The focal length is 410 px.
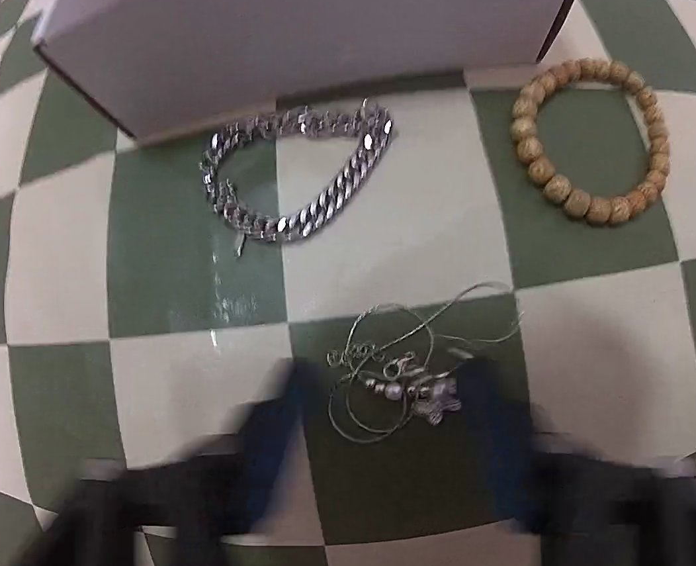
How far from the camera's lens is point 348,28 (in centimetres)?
10.9

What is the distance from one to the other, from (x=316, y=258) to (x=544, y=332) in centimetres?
7.9

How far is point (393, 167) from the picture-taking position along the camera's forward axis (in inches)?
5.28

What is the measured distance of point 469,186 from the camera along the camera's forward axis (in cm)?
13.0

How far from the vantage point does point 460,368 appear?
0.401 feet

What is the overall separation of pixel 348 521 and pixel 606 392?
0.320 feet

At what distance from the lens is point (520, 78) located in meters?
0.14

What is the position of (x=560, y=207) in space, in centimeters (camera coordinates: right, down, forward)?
(7.4, -2.6, 12.6)

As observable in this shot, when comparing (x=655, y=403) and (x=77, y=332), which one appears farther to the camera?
(x=77, y=332)

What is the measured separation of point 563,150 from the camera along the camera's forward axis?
0.13m

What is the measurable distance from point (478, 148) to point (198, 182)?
103 mm

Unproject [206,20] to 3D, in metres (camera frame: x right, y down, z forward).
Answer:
(-0.043, -0.075, 0.095)

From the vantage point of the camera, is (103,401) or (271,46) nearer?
(271,46)

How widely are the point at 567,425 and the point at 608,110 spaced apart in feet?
0.41

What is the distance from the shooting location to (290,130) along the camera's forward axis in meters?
0.14

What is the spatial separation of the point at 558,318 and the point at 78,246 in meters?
0.19

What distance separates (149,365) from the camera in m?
0.13

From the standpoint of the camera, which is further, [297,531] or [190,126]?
[190,126]

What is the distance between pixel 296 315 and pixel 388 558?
9.0cm

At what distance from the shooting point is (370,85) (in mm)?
139

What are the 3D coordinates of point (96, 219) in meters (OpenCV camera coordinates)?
(-0.105, -0.024, 0.144)
